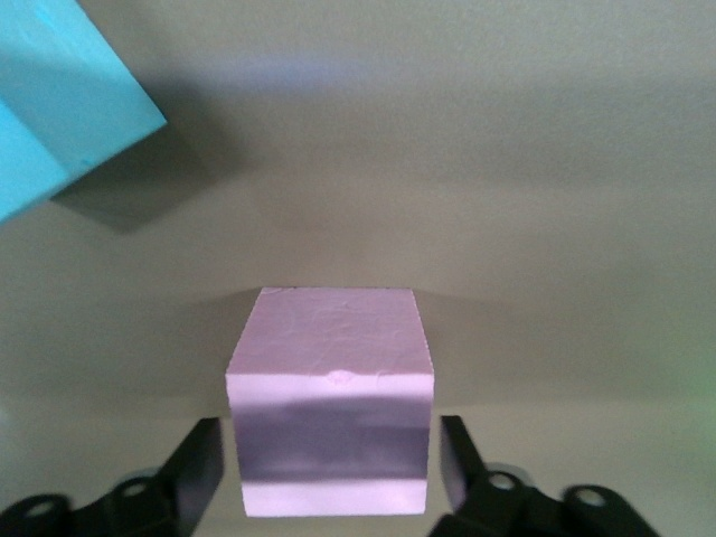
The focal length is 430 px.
Given the blue block near (57, 101) and the spot at (663, 358), the farther one from the lens is the spot at (663, 358).
The estimated depth of the pink block near (329, 392) from the camera is 4.9 in.
Between the spot at (281, 349) and the spot at (172, 285), the object deeper in the scene is the spot at (172, 285).
Behind the spot at (382, 92), at a greater camera distance, sits the spot at (133, 341), by 2.1 in.
